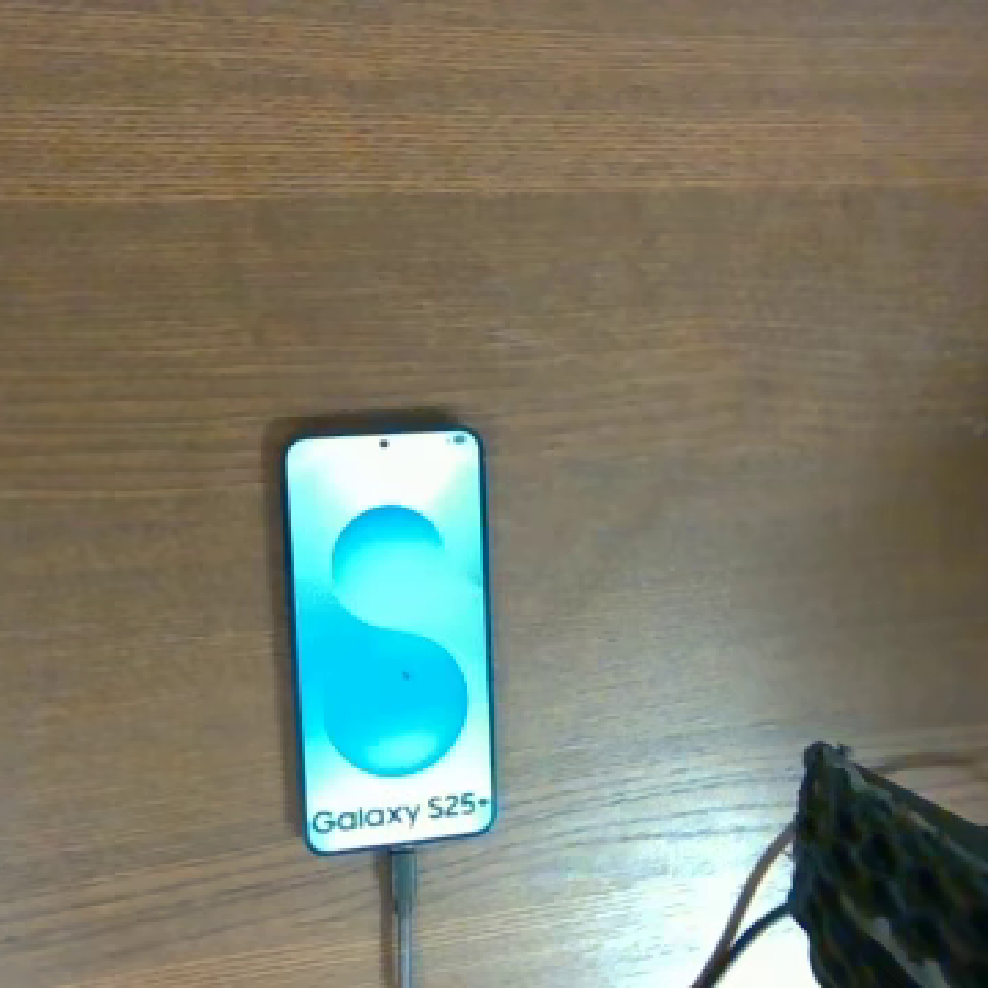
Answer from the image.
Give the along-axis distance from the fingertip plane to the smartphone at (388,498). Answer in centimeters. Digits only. 22.2
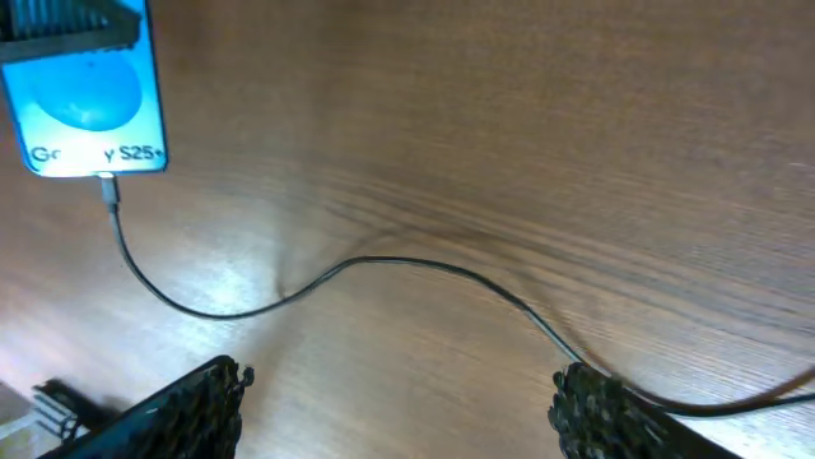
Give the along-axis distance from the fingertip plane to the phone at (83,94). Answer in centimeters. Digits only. 17.2
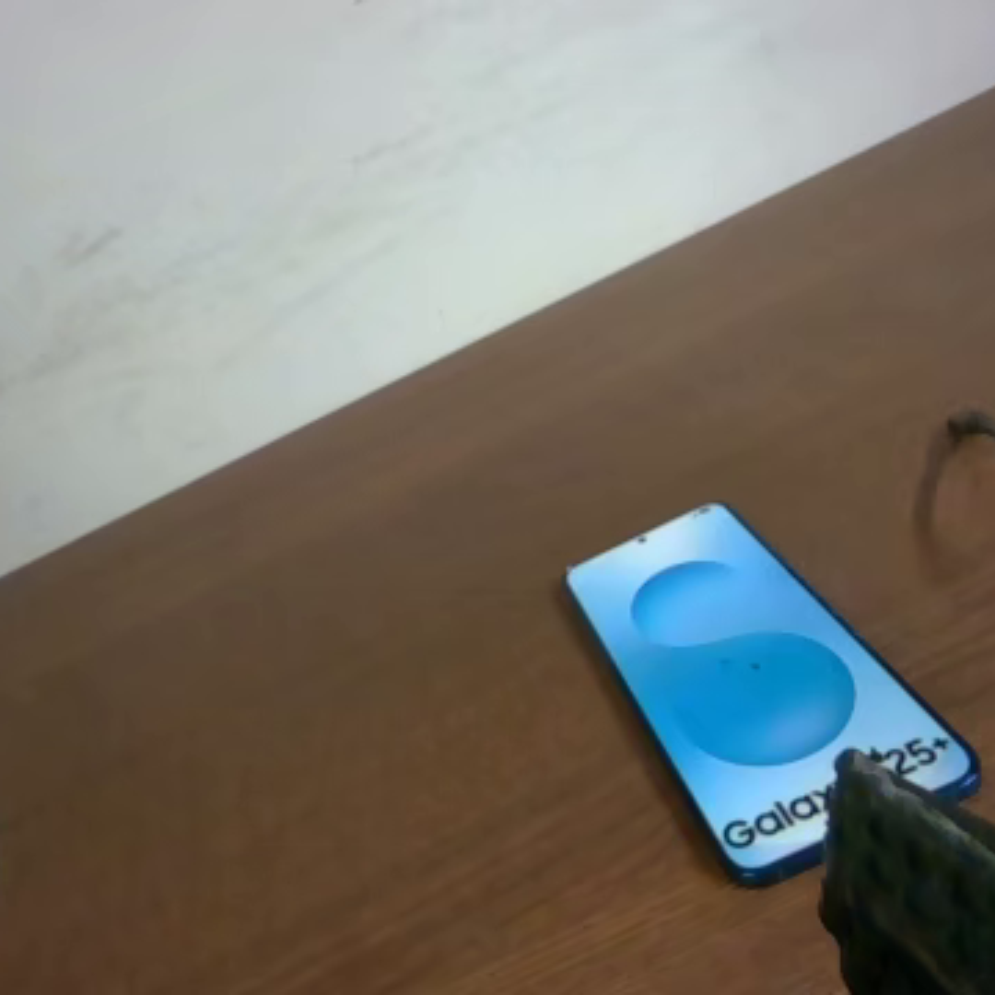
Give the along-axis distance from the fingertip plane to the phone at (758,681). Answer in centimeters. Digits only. 17.0
